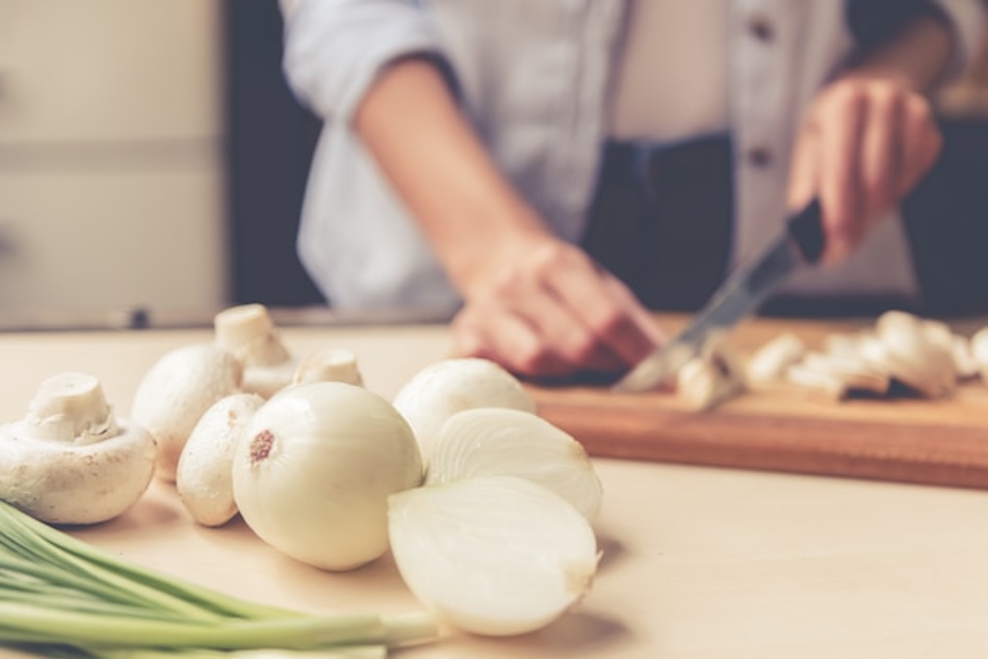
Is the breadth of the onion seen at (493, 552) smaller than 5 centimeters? no
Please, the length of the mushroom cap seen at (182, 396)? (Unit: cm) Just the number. 5.8
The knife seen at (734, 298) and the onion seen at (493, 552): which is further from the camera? knife
